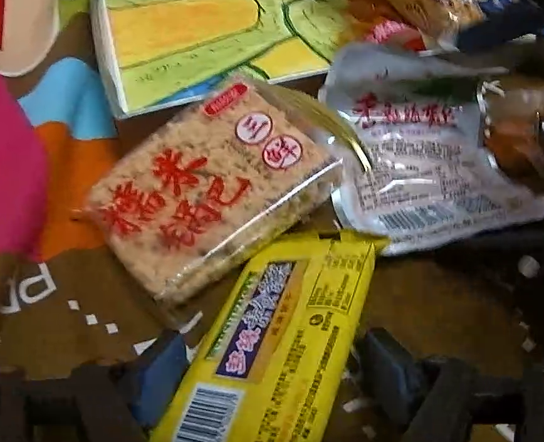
Is it pixel [141, 345] or pixel [340, 184] that's closer to the camera?
Options: pixel [141, 345] | pixel [340, 184]
pixel [141, 345]
How far is pixel [301, 213] from where the picture was taken?
Options: 4 cm | 8 cm | 18 cm | 39 cm
18 cm
Find the depth of pixel [117, 346].
Options: 15 cm | 23 cm
15 cm
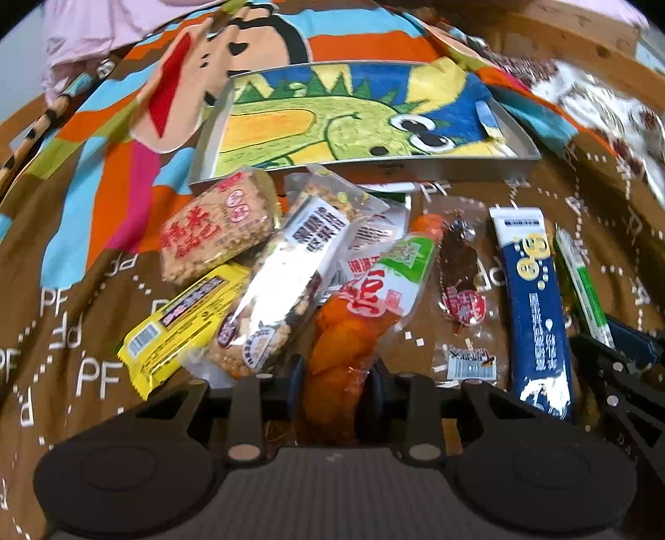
Is it pixel [86, 353] or pixel [149, 180] that's closer to the camera?
Options: pixel [86, 353] | pixel [149, 180]
pixel [86, 353]
How far is pixel [460, 152] from where the picture was taken?
Options: 15 cm | 29 cm
29 cm
Find the depth of pixel [332, 366].
Options: 22 cm | 8 cm | 13 cm | 5 cm
13 cm
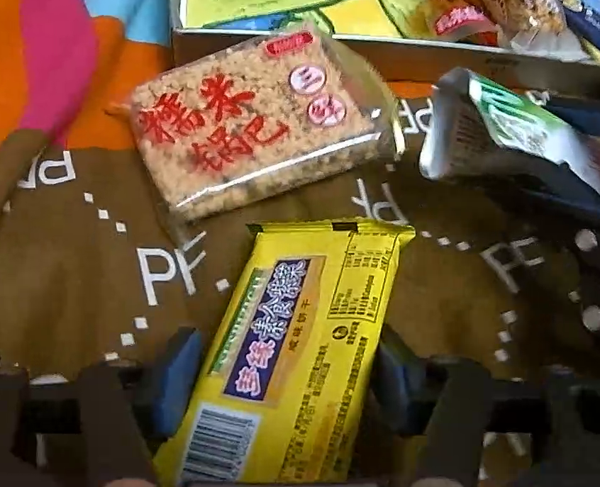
Is it pixel [231, 476] or pixel [582, 59] that's closer to the camera?
Options: pixel [231, 476] | pixel [582, 59]
pixel [231, 476]
How far is pixel [215, 287] from where the picture was taken?
Options: 35 cm | 123 cm | 65 cm | 18 cm
18 cm
Find the depth of pixel [245, 140].
Options: 20 cm | 96 cm | 9 cm | 44 cm
20 cm
